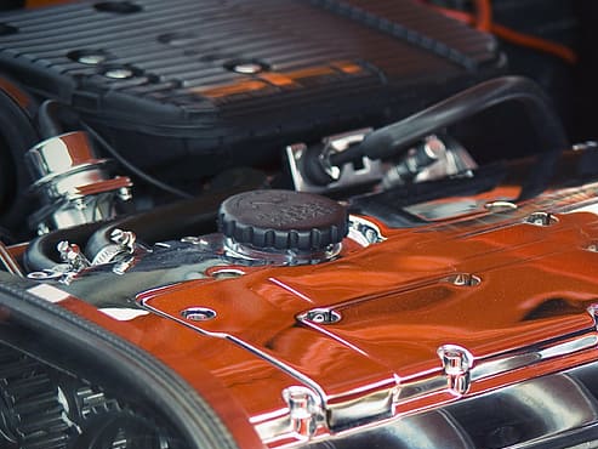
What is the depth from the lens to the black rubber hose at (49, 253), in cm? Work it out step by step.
Edge pixels: (24, 249), (106, 221)
Real size across the line of sight ~ 4.8 cm
Size in the image = sqrt((106 - 24)**2 + (249 - 221)**2) = 87 px
Focal length ~ 2400 px
Distance from the camera = focal length * real size / size in the image = 2400 * 4.8 / 87 = 132.4 cm
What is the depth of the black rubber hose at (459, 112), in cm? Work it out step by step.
Edge pixels: (328, 156), (567, 139)
Real size across the line of sight ~ 15.0 cm
Size in the image = sqrt((567 - 328)**2 + (156 - 139)**2) = 240 px
Distance from the camera = focal length * real size / size in the image = 2400 * 15.0 / 240 = 150.0 cm
